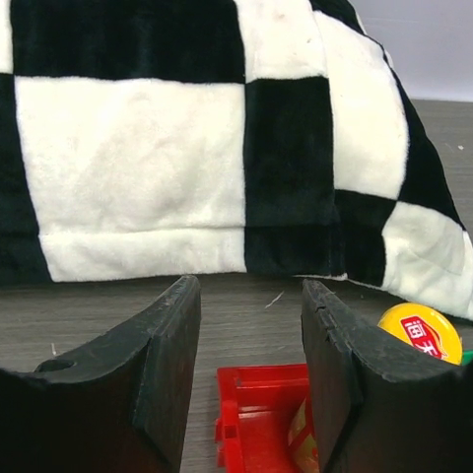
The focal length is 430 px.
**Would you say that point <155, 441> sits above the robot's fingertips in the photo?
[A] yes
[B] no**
B

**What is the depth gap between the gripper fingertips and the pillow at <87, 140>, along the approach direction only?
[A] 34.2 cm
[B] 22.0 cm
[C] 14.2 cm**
C

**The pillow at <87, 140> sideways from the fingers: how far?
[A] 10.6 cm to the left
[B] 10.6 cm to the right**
A

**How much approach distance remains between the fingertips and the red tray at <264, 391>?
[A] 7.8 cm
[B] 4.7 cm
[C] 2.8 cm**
C

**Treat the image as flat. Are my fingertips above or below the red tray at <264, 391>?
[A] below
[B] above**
B

